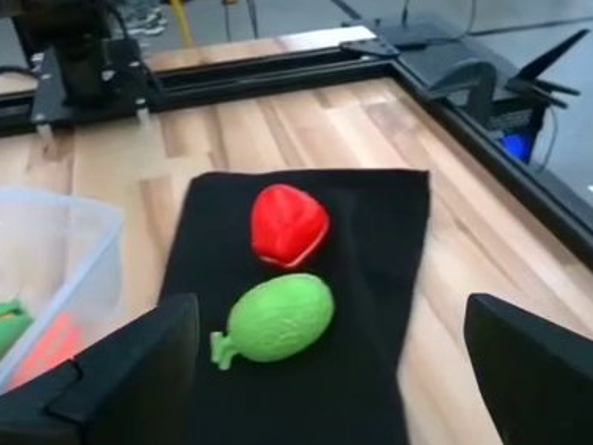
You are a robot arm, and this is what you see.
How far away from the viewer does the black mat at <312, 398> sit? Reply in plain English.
The estimated depth of the black mat at <312, 398> from the camera is 0.30 m.

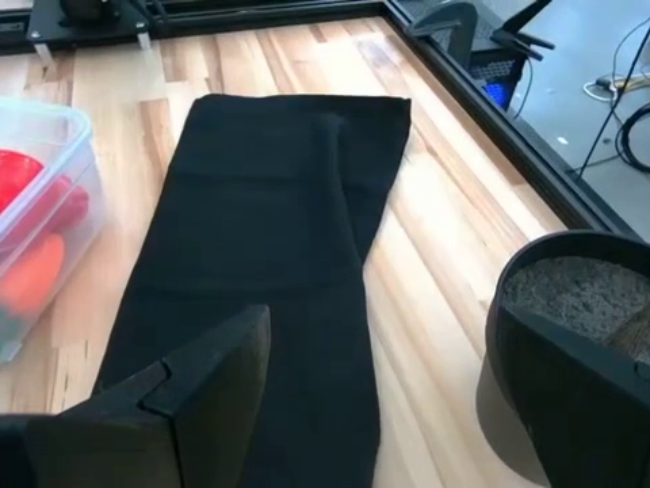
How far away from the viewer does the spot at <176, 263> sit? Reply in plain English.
The estimated depth of the spot at <176, 263> from the camera is 0.31 m.

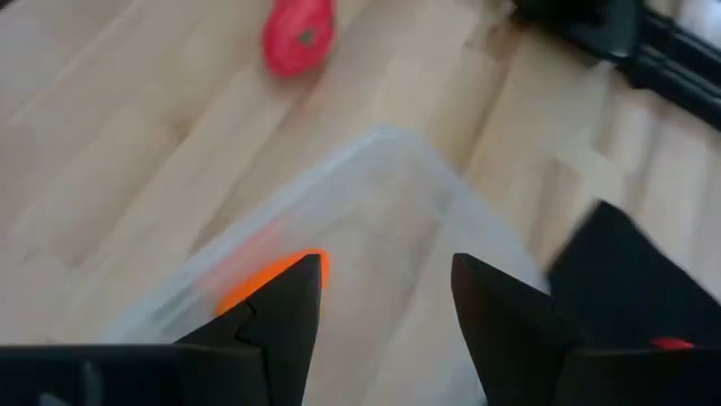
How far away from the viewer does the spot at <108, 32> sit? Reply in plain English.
The estimated depth of the spot at <108, 32> from the camera is 0.26 m.

